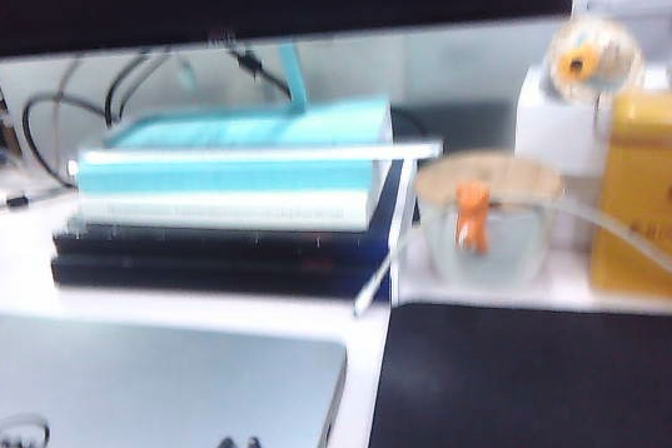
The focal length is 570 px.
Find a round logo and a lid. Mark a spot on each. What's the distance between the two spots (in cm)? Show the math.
Round logo: pixel (11, 444), depth ~ 30.6 cm
Lid: pixel (509, 175), depth ~ 41.6 cm
Offset in the image plane ~ 34.4 cm
Depth offset = 41.6 - 30.6 = 11.0 cm
Distance = sqrt(offset in the image plane**2 + depth offset**2) = sqrt(34.4**2 + 11.0**2) = 36.1 cm
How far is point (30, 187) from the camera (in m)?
0.735
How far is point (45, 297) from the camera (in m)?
0.481
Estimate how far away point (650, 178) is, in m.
0.366
